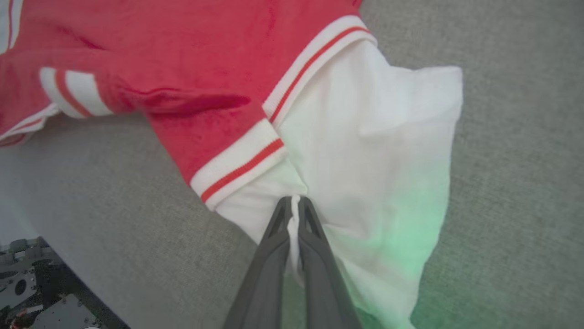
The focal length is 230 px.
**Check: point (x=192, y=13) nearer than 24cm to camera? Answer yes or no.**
Yes.

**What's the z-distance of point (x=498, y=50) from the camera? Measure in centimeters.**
10.8cm.

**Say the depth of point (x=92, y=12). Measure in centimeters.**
15.4cm.

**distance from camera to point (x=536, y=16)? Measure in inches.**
4.4in.

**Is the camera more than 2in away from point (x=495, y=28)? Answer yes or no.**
Yes.

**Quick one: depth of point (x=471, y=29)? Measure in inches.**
4.5in.

